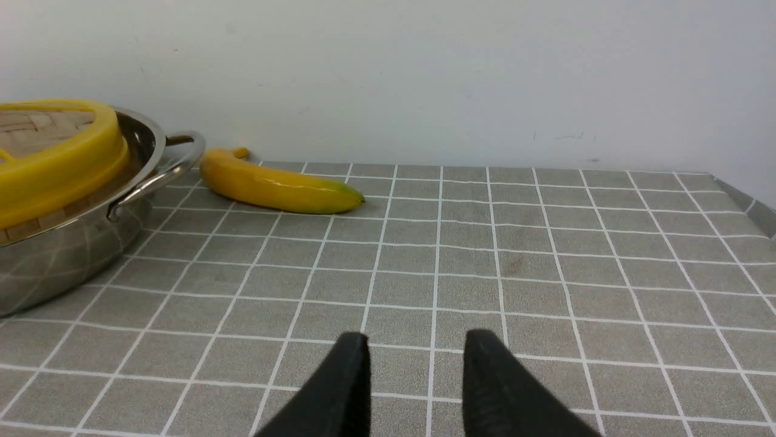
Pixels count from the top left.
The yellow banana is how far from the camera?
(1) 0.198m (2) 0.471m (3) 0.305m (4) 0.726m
(2)
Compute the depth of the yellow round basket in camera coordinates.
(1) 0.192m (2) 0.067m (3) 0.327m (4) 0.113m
(3)
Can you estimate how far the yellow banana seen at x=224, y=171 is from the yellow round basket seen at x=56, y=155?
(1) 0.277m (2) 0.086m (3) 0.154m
(3)
